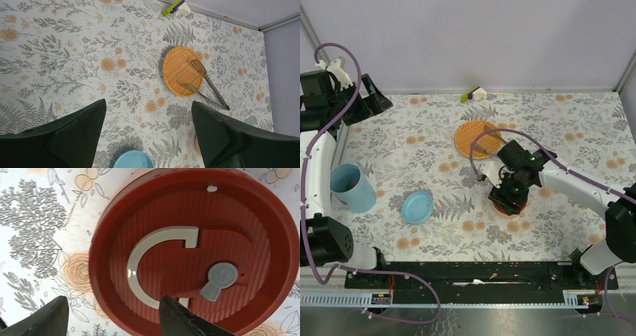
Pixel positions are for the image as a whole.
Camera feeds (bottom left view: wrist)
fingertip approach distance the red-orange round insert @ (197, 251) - 0.015 m
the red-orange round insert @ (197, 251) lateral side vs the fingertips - right
